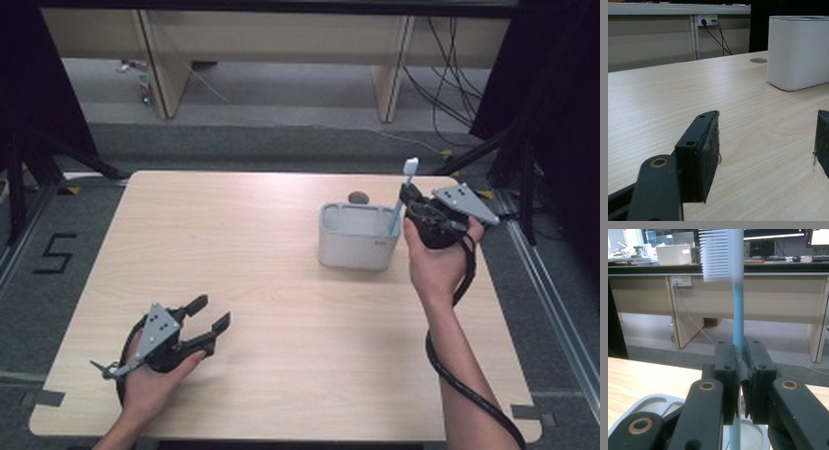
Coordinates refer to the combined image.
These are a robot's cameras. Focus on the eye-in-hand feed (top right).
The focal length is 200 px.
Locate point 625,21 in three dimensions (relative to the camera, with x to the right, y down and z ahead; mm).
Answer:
(-539, -527, 1285)

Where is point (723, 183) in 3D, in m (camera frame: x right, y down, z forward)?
(0.005, 0.059, 0.163)

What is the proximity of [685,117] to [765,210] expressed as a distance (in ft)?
0.503

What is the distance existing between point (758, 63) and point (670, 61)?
1.160 m

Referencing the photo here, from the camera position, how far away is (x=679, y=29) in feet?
4.759

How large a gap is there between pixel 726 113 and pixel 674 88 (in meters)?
0.120

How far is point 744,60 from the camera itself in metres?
0.496

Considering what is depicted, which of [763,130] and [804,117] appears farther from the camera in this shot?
[804,117]

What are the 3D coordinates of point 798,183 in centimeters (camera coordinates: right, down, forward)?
(6.5, 6.0, 15.6)

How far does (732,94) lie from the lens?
317 mm

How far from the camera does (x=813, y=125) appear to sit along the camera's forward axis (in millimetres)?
228

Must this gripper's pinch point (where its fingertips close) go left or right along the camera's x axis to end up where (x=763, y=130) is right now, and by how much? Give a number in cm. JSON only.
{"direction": "right", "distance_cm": 2.4}

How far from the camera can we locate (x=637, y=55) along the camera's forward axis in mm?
1400

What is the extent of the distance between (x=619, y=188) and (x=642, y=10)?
1.323 meters

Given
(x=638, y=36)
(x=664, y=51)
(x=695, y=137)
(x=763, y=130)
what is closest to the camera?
(x=695, y=137)

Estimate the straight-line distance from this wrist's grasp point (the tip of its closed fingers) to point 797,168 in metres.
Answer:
0.085

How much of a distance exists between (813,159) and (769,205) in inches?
2.64

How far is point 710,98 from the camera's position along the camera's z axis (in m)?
0.305

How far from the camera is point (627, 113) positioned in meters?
0.272

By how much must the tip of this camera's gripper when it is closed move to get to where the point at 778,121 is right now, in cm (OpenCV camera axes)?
(4.7, 0.6, 13.1)

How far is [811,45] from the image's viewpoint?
0.939 ft

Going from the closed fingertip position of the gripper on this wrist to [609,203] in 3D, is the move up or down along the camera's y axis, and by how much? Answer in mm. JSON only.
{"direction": "down", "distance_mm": 21}

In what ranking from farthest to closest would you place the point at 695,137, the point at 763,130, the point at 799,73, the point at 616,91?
the point at 616,91
the point at 799,73
the point at 763,130
the point at 695,137

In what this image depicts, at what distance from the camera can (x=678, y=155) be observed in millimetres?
74

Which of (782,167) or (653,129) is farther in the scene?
(653,129)

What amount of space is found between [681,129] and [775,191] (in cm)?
12.6

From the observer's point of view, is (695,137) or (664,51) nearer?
(695,137)
